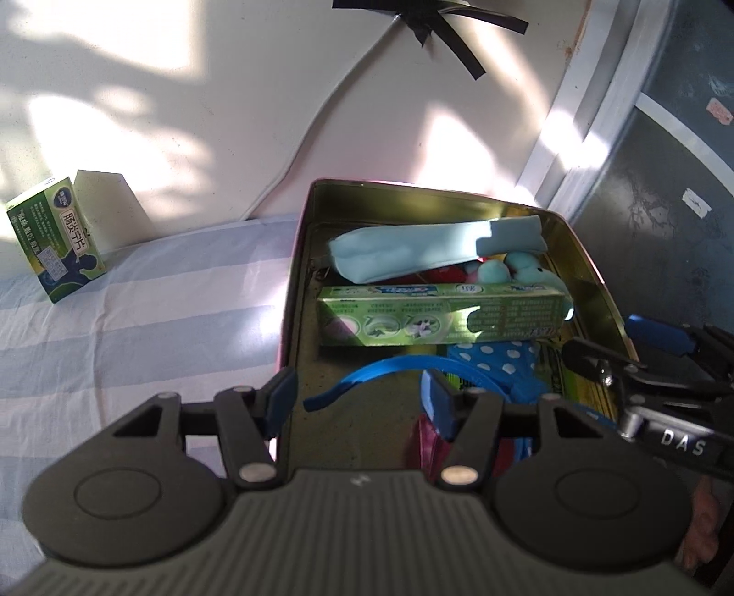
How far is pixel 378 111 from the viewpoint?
330 mm

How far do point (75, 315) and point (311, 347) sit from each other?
25.4 cm

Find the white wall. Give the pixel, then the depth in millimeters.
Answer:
(229, 114), 277 millimeters

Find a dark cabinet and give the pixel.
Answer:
[664, 206]

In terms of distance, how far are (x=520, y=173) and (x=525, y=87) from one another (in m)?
0.157

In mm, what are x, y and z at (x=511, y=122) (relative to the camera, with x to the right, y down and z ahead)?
(211, -239, 393)

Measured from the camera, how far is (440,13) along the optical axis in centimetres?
24.7

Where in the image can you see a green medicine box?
[55,242]

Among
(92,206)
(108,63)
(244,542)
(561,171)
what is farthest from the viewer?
(561,171)

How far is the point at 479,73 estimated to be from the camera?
1.049 feet

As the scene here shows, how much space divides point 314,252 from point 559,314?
24.3 centimetres

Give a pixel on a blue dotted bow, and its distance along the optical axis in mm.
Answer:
(496, 361), 235 mm

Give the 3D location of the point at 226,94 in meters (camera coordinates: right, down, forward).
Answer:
(-0.121, -0.186, 0.259)

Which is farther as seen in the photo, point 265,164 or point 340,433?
point 265,164

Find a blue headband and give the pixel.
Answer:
[392, 364]

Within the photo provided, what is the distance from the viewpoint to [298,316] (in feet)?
0.936

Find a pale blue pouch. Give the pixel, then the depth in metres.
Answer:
(413, 252), 0.272 metres

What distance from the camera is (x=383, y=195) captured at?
35.3 cm

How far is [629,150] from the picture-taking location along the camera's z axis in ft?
1.000

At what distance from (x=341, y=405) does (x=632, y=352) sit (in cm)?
26.9

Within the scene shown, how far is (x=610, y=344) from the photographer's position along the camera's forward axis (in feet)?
0.886

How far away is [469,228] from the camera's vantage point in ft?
0.924

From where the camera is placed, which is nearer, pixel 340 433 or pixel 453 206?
pixel 340 433
